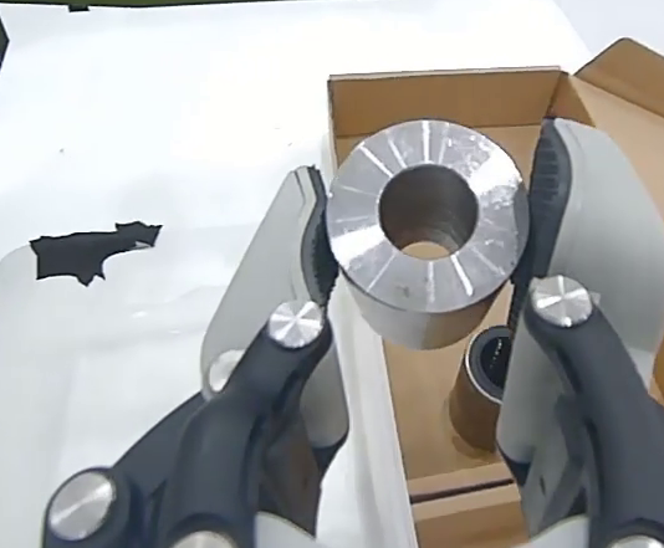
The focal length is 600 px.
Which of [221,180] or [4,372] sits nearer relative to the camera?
[4,372]

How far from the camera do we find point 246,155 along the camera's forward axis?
0.52 m

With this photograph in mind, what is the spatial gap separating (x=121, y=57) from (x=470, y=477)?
0.50 meters

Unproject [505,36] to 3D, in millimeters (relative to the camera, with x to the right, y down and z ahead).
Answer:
(182, -259, 604)

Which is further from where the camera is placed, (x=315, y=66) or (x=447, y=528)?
(x=315, y=66)

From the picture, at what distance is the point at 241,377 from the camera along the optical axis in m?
0.09

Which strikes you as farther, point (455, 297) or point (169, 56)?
point (169, 56)

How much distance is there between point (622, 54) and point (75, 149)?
0.48 metres

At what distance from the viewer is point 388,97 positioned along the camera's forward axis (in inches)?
19.36

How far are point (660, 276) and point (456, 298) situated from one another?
0.116 ft

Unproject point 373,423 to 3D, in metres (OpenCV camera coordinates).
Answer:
(0.020, 0.072, 0.307)

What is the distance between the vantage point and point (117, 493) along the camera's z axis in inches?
3.27

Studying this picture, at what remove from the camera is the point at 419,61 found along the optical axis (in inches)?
22.98

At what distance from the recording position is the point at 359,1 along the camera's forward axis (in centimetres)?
63.9

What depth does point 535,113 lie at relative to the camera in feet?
1.70

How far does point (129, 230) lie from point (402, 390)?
19.2 cm

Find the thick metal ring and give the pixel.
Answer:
[425,235]

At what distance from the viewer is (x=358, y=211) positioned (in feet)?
0.37
